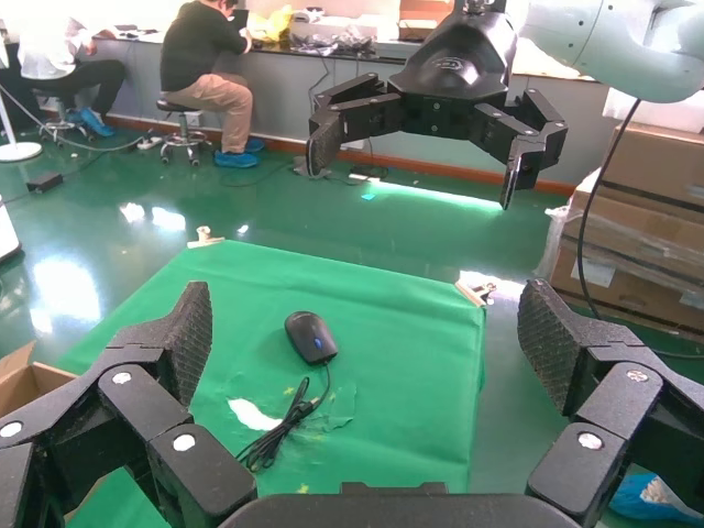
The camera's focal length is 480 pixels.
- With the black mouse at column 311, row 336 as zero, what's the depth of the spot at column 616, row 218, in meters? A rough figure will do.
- 1.1 meters.
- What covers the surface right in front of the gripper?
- A bright green cloth or sheet
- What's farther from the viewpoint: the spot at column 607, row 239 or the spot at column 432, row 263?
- The spot at column 432, row 263.
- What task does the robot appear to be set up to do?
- It seems to be getting ready to pick up or handle the computer mouse in front of it.
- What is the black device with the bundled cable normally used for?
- It is used to move the pointer and click on things on a computer.
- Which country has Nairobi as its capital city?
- Kenya
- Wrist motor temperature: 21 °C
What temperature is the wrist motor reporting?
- The wrist motor is reporting 21 °C.
